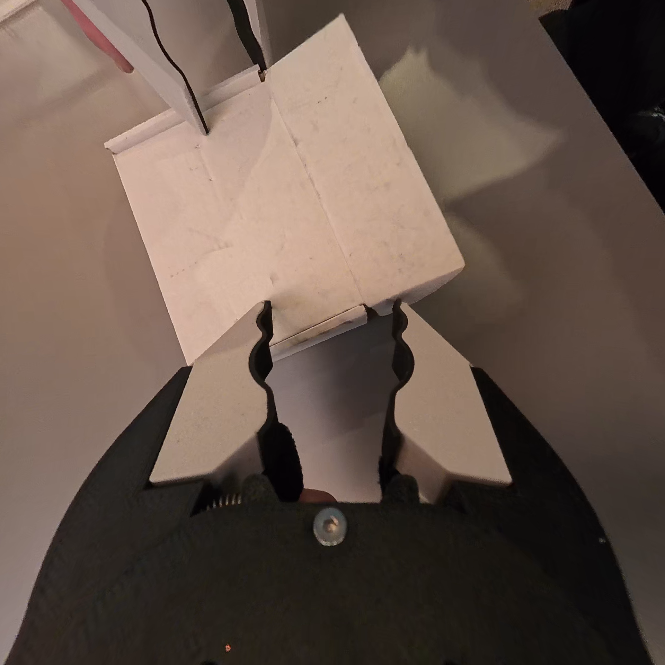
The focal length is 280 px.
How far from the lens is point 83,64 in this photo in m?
0.237

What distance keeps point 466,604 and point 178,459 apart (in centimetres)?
6.0

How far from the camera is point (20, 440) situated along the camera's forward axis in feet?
0.723

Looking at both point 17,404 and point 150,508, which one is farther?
point 17,404

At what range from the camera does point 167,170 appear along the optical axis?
16.3 centimetres

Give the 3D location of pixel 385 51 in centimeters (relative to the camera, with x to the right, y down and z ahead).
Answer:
(3.9, -20.8, 20.6)

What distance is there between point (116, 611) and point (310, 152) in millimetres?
179

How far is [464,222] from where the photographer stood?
19.2cm

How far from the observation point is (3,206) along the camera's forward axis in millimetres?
237

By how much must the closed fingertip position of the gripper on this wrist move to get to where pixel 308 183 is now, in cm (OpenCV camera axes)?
(-1.3, -6.5, 0.0)

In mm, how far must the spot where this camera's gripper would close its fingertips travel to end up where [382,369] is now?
67

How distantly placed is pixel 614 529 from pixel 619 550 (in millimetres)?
12

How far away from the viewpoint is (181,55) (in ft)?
0.743

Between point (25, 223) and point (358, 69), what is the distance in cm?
28.8

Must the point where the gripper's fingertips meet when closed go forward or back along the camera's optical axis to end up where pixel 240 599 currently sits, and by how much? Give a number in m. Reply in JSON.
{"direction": "back", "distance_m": 0.111}

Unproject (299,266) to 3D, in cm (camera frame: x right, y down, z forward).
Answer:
(-1.8, -3.6, 15.1)

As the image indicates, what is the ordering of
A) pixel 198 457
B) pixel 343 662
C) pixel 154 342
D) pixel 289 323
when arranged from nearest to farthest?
pixel 343 662
pixel 198 457
pixel 289 323
pixel 154 342

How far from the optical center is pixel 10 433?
0.222 metres

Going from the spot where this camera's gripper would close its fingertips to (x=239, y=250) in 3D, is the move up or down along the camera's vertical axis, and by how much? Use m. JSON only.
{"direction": "up", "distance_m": 0.030}

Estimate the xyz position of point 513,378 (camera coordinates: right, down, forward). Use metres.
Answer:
(0.117, 0.030, 0.181)

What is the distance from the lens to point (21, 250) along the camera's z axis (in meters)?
0.232

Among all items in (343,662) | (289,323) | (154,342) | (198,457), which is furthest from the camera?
(154,342)

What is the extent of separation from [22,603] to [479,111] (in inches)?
19.43

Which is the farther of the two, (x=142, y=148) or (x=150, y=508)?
(x=142, y=148)

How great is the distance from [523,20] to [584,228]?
0.508 feet

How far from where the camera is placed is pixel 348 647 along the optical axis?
0.037m

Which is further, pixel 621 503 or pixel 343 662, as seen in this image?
pixel 621 503
